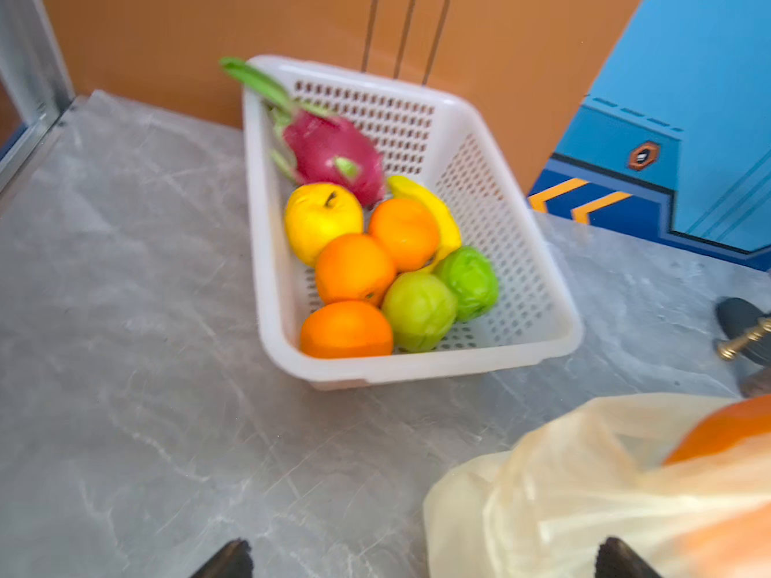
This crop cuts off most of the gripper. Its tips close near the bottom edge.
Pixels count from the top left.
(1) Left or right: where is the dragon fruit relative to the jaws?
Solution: Left
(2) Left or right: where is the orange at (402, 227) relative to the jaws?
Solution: Left
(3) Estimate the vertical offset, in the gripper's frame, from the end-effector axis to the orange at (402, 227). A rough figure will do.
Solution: Up by 5mm
